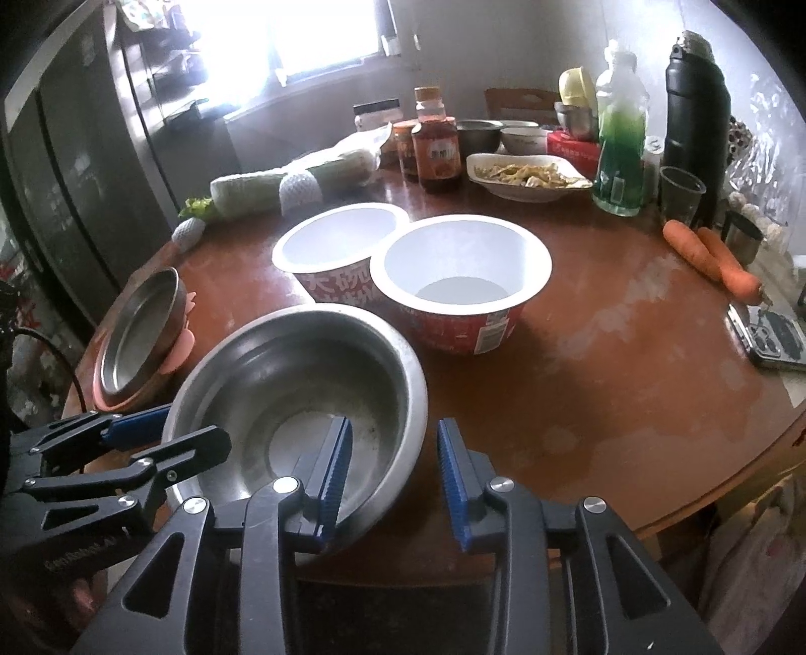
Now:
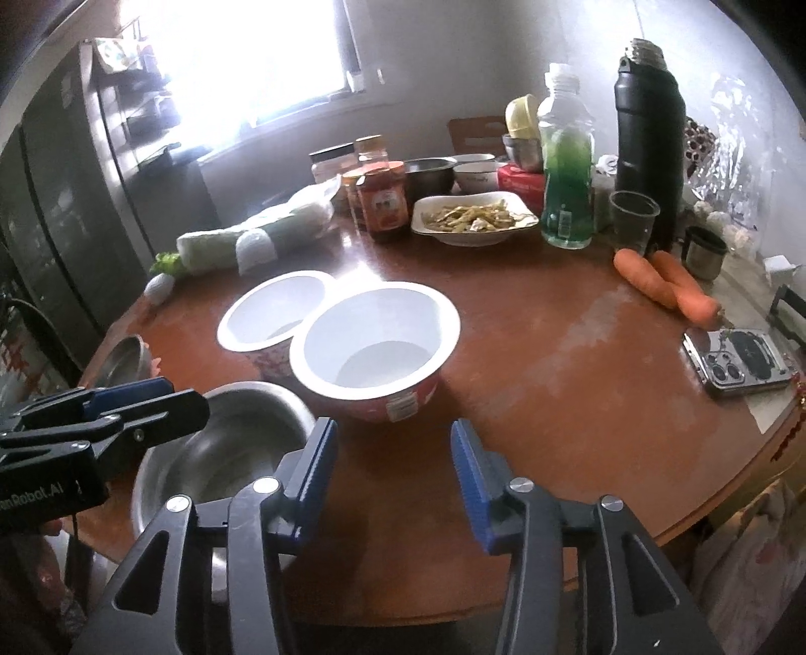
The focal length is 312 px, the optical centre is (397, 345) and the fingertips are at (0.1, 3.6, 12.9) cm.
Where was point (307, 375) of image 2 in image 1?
[393, 289]
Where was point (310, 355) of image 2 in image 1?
[392, 274]
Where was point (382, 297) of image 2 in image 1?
[460, 229]
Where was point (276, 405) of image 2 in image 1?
[348, 329]
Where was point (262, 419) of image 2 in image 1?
[328, 349]
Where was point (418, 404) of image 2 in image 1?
[503, 336]
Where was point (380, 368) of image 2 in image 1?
[463, 295]
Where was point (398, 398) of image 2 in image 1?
[493, 322]
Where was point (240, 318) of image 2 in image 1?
[297, 244]
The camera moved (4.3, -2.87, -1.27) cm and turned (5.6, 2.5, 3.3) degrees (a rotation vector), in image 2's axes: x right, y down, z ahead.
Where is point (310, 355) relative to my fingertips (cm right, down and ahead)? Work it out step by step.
In image 1: (392, 274)
Lens distortion: small
Without the rotation = (392, 274) rotated by (-5.6, -2.5, -3.3) degrees = (375, 306)
Parallax in x = 375 - 310 = 65 px
Pixels from centre = 375 - 397 = -22 px
Depth = (focal length · move right - pixels from centre · move ahead) / parallax = (312 · 4.3 - (-22) · (-1.27)) / 65 = (1341.6 - 27.94) / 65 = 1313.66 / 65 = 20.2 cm
Right of the camera ≈ -5.8 cm
Down from the camera ≈ 0.7 cm
Offset = (right, down, depth) - fingertips = (-5.8, 0.7, 20.2) - (0.1, 3.6, 12.9) = (-5.9, -2.9, 7.3) cm
Between the fingers? no
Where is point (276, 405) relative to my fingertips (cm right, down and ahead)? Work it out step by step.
In image 1: (348, 329)
Lens distortion: too large to triangulate
Depth by eye ≈ 18.2 cm
Right of the camera ≈ -7.5 cm
Down from the camera ≈ 3.8 cm
Offset = (right, down, depth) - fingertips = (-7.5, 3.8, 18.2) - (0.1, 3.6, 12.9) = (-7.6, 0.2, 5.3) cm
Between the fingers? no
